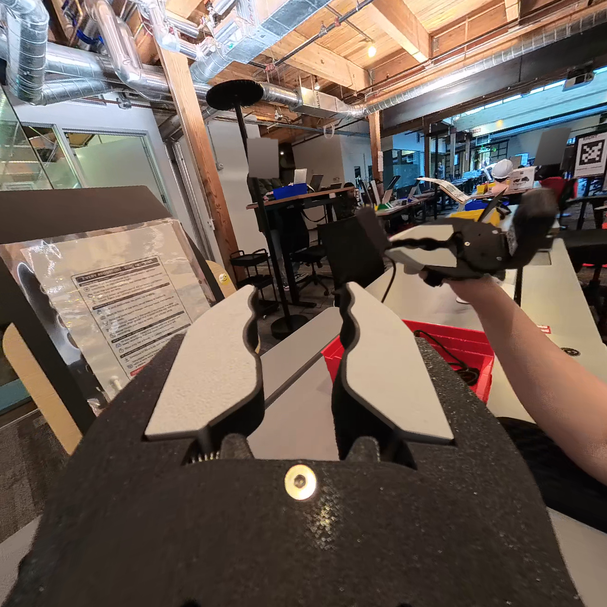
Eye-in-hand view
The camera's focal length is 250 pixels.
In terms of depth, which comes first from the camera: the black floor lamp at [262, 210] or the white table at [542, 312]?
The nearer one is the white table.
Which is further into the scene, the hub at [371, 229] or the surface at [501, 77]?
Farther: the surface at [501, 77]
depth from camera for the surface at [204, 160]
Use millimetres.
I'd estimate 2784mm.
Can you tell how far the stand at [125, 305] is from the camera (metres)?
Somewhere near 0.412m.
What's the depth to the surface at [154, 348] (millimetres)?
Somewhere near 428mm.
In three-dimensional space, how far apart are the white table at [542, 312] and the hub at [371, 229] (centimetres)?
Somewhere around 81.9cm.
